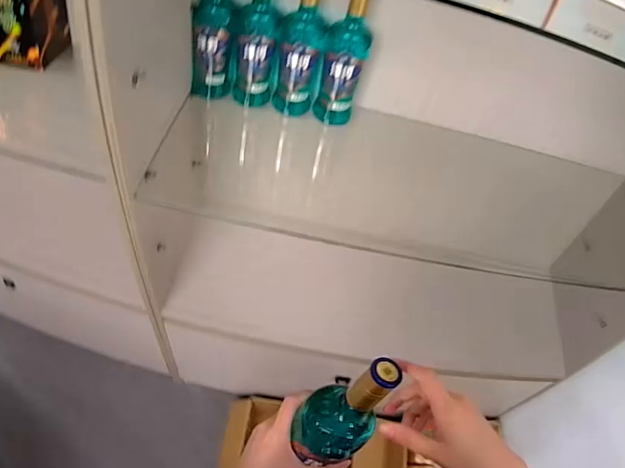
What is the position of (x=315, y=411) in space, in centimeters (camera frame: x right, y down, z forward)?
(0.2, 17.4, 42.9)

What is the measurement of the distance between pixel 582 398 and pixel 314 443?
0.89 m

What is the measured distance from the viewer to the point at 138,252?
782 mm

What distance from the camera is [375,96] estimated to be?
857 millimetres

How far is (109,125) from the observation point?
53.6 cm

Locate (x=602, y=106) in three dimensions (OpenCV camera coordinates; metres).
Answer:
(0.618, -0.250, 0.813)

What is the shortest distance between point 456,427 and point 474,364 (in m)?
0.90

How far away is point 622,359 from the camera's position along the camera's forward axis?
85.1cm

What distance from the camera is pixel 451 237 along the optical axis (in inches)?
44.04

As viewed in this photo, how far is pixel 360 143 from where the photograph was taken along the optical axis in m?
0.93

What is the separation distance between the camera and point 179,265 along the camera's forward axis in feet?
3.33

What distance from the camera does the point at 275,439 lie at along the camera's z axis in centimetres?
44.4

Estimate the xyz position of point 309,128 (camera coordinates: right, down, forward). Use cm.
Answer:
(-0.7, -20.6, 88.7)

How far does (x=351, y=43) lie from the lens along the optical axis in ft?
2.33
